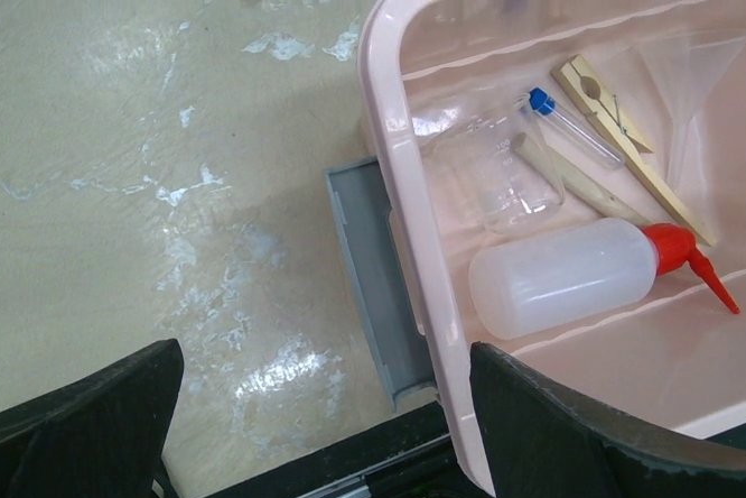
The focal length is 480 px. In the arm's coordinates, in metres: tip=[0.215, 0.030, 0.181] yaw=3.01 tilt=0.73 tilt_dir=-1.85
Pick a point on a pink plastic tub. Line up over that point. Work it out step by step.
Pink plastic tub: at (403, 202)
Going straight down, the gripper lands at: (300, 276)
Error right in the image ≈ 0.031 m
Error up in the image ≈ 0.046 m
Image right, in the arm's axes = (cos(yaw), sin(yaw)) = (cos(3.01), sin(3.01)) = (-0.991, 0.131)
Image up, in the arm's axes = (-sin(yaw), cos(yaw)) = (-0.131, -0.991)
Move = error right × image right + error up × image up = 0.031 × (-0.991, 0.131) + 0.046 × (-0.131, -0.991) = (-0.037, -0.042) m
Target = tip + move = (0.215, 0.030) + (-0.037, -0.042) = (0.178, -0.012) m
Distance to move = √((-0.037)² + (-0.042)²) = 0.056 m
Already lined up (within 0.02 m)? 0.056 ≥ 0.02, so no
